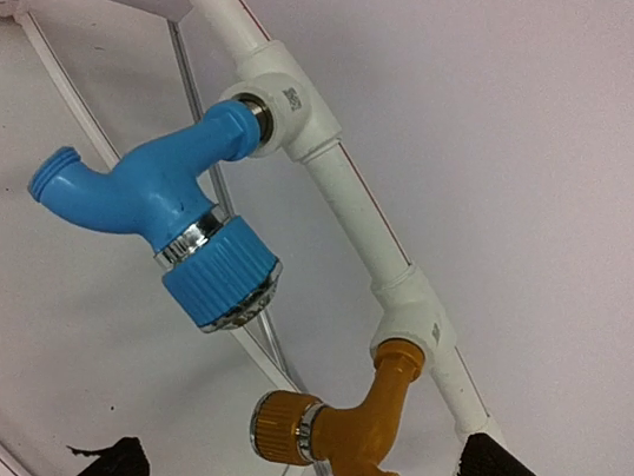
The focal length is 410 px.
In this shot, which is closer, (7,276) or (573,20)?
(7,276)

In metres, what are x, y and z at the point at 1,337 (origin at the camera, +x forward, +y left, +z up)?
(0.341, 0.344, -0.105)

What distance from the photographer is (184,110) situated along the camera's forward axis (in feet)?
2.394

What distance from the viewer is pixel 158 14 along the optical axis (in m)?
0.775

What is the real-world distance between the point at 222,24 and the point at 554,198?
467 millimetres

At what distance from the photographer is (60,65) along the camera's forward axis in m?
0.510

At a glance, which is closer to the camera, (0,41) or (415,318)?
(415,318)

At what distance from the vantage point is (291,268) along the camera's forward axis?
703 mm

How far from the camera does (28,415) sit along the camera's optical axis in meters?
0.332

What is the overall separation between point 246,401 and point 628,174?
25.11 inches

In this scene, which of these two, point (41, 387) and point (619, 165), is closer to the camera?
point (41, 387)

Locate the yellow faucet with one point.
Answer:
[355, 432]

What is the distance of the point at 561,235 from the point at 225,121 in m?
0.477

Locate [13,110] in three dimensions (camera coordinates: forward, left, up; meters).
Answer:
(0.434, 0.417, 0.183)

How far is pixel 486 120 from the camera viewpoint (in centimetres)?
51.7

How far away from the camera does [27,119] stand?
0.451 metres

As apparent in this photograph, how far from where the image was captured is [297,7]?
2.183 feet

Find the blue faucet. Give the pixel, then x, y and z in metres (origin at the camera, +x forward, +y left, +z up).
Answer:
(166,207), at (0.129, 0.050, 0.010)

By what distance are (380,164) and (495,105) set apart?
7.69 inches
